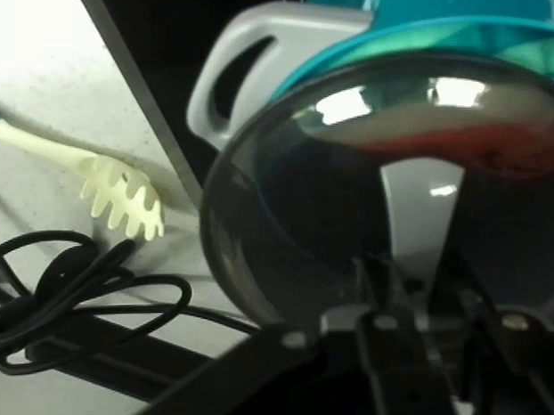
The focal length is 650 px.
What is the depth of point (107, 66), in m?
0.282
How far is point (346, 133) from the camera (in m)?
0.149
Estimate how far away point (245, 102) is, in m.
0.155
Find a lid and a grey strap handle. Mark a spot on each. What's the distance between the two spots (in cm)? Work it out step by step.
Lid: pixel (430, 153), depth ≈ 15.0 cm
Grey strap handle: pixel (304, 26), depth ≈ 13.5 cm
Offset in the image plane ≈ 3.9 cm
Depth offset = 15.0 - 13.5 = 1.5 cm
Straight-line distance = √(offset in the image plane² + depth offset²) = √(3.9² + 1.5²) = 4.2 cm
